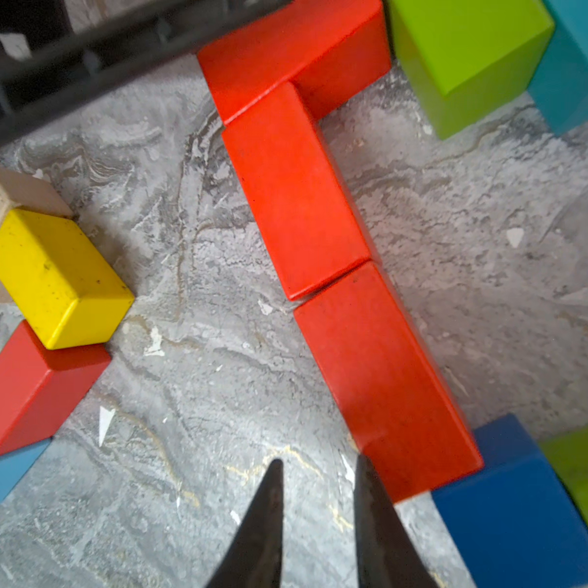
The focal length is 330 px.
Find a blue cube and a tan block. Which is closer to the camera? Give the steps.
Blue cube: pixel (523, 540), depth ≈ 8.5 cm
Tan block: pixel (3, 190), depth ≈ 14.7 cm
Comparison: 8.5 < 14.7
Closer to the camera: blue cube
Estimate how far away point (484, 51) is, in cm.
8.6
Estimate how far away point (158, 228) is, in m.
0.155
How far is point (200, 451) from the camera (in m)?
0.146
